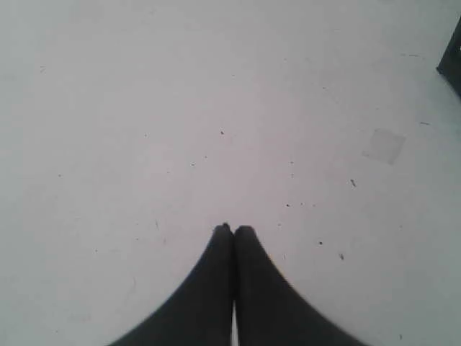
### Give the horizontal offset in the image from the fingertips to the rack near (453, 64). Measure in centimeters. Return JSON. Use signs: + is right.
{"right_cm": 24.8}

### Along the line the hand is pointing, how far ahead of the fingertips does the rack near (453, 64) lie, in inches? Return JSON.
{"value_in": 12.2}

